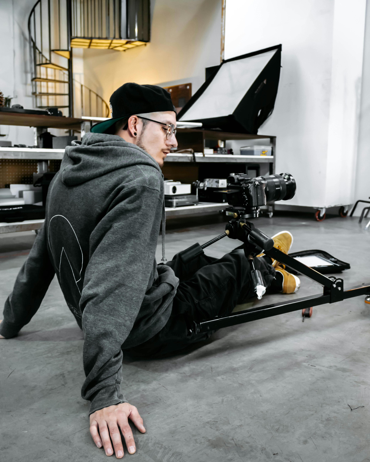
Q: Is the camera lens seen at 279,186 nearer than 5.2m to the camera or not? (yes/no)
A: yes
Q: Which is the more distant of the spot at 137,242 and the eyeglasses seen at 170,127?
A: the eyeglasses seen at 170,127
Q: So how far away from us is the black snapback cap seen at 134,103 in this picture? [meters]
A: approximately 1.87m
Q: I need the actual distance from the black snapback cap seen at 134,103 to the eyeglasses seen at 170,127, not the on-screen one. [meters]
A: approximately 0.14m
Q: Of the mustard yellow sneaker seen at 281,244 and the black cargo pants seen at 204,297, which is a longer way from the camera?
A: the mustard yellow sneaker
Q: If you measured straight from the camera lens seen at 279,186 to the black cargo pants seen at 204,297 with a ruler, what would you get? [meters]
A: approximately 0.47m
